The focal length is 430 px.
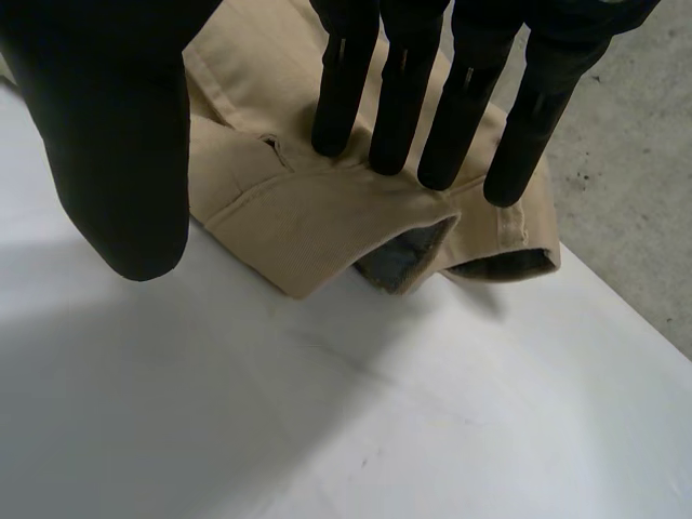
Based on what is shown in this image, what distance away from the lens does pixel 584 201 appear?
1.677 feet

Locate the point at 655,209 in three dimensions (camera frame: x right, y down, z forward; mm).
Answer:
(354, -53, 476)

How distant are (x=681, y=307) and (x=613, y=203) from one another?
0.138 metres

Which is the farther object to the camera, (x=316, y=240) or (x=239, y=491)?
(x=316, y=240)

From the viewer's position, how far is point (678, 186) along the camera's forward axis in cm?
46.4

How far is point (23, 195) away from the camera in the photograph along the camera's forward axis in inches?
4.27

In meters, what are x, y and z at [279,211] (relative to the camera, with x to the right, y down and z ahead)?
(-0.020, -0.014, 0.136)

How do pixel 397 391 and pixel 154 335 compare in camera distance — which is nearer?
pixel 154 335

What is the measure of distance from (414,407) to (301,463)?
0.049 metres

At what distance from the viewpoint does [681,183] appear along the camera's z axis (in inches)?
18.17

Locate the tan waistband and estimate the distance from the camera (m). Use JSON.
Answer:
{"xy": [293, 207], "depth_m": 0.136}

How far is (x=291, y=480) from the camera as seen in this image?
9.6cm

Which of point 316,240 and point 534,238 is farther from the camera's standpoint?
point 534,238

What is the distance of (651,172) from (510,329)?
0.384 metres

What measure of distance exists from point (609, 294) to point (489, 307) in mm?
320

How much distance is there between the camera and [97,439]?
80 mm

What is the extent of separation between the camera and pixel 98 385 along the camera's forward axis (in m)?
0.087

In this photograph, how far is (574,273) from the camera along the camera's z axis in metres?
0.430
